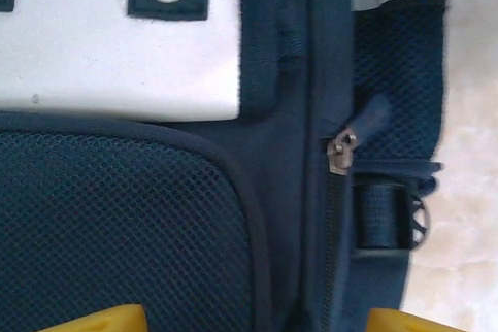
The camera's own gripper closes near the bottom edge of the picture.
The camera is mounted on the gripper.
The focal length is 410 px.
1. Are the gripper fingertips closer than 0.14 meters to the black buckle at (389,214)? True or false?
true
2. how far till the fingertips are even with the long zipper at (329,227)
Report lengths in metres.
0.049 meters
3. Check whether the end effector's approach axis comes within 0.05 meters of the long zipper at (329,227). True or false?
true
